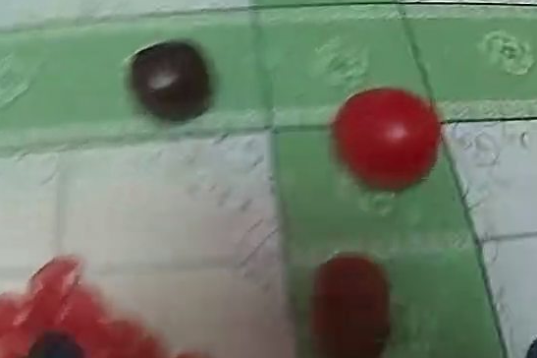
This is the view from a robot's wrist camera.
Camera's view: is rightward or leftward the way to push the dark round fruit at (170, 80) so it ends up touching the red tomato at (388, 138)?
rightward
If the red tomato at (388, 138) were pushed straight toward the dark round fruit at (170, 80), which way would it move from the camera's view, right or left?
left
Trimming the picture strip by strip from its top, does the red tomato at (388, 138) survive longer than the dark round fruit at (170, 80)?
yes
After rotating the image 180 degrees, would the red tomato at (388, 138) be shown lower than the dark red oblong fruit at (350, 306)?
yes
